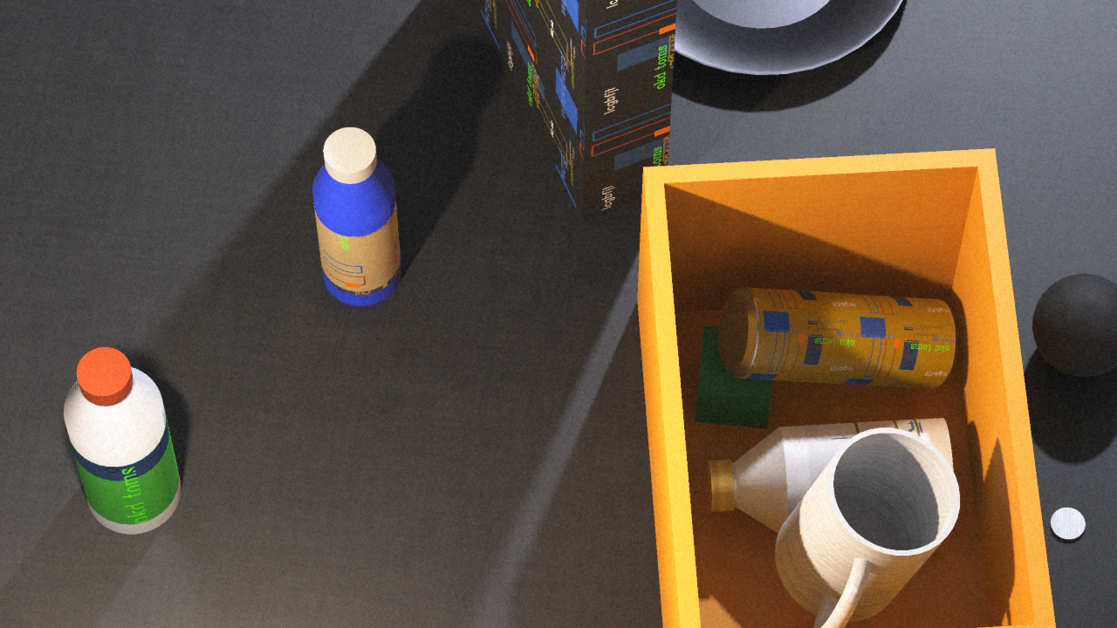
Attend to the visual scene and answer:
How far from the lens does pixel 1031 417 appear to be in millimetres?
2257

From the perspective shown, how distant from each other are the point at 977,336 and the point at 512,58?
35.7 centimetres

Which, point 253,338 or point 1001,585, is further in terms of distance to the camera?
point 253,338

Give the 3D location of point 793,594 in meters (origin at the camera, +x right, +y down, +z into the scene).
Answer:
(0.133, 0.158, 2.134)

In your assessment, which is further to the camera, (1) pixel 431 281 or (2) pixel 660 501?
(1) pixel 431 281

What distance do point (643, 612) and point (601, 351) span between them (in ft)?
0.56

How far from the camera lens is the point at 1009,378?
6.827 ft

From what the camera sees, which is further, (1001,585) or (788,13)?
(788,13)

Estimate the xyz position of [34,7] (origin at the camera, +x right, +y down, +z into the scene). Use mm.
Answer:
(-330, -193, 2381)

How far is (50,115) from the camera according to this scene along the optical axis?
2.35 m

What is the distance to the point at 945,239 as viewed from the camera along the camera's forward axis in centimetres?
221.9

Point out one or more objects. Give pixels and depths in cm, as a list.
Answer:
- mug (882, 508): 215.4 cm
- can (838, 338): 218.6 cm

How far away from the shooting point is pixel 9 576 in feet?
7.26

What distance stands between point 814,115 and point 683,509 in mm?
390

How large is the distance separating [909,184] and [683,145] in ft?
0.73

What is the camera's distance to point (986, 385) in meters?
2.15

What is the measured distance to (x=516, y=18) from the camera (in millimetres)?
2280

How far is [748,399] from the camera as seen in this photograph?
87.22 inches
